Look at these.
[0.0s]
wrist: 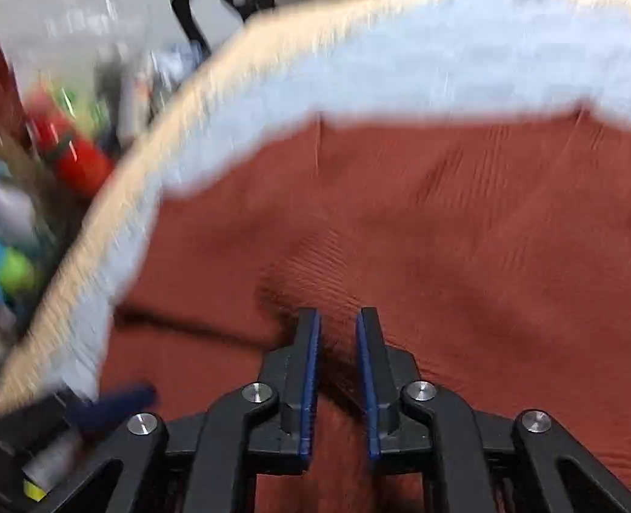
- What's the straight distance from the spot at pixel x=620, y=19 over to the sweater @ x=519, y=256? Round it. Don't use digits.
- Twenty-seven centimetres.
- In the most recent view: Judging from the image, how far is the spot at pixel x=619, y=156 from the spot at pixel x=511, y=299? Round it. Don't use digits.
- Nine centimetres.
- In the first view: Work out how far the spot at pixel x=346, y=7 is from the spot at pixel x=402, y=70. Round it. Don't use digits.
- Twenty-four centimetres.
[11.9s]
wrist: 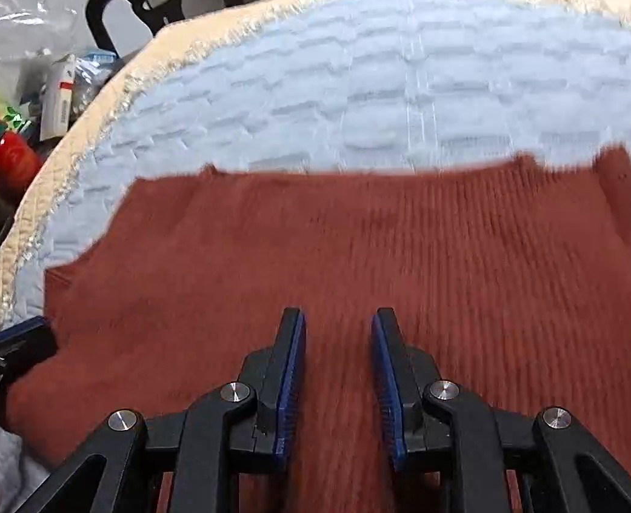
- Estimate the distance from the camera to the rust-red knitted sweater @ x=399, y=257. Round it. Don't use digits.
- Sixteen centimetres.
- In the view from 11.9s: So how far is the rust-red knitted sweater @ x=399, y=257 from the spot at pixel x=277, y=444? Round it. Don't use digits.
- Ten centimetres.
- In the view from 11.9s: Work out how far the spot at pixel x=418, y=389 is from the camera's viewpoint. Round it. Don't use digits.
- Eight centimetres.
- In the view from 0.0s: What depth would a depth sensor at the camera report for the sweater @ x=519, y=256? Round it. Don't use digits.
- Fourteen centimetres.
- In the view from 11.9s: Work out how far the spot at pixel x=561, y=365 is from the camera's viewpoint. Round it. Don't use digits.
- Ten centimetres.
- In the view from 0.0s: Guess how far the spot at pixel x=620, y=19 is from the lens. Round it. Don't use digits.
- Nineteen centimetres.
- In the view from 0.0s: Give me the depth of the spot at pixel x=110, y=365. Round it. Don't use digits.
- Twenty-two centimetres.
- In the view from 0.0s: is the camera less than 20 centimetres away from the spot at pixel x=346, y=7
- No.
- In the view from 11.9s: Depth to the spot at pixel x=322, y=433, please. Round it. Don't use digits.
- Twelve centimetres.
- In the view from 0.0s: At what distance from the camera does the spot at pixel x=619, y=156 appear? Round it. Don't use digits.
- Thirteen centimetres.
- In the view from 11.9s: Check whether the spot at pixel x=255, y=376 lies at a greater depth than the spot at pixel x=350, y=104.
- No.
